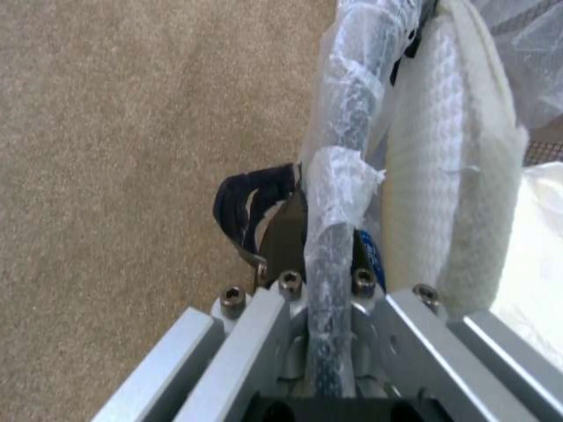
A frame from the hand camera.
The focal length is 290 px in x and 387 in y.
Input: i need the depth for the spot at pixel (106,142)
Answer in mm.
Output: ~339mm
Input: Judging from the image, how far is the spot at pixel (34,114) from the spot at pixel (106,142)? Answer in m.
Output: ~0.077m
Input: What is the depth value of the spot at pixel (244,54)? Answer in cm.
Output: ~43.9cm
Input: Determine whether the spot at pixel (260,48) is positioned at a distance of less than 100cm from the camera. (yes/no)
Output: Yes
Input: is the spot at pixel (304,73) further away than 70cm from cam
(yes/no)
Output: No
